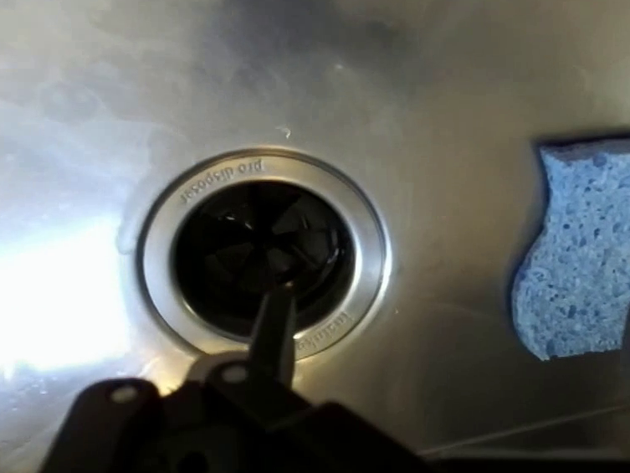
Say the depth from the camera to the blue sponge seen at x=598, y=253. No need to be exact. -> Its depth is about 29 cm.
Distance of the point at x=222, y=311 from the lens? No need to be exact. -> Depth: 32 cm.
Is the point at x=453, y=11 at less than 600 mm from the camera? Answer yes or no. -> Yes.
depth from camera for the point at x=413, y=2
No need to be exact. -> 25 cm or so.
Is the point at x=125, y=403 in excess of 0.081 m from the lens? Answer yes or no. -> Yes.
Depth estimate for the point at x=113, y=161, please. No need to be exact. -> Approximately 26 cm.
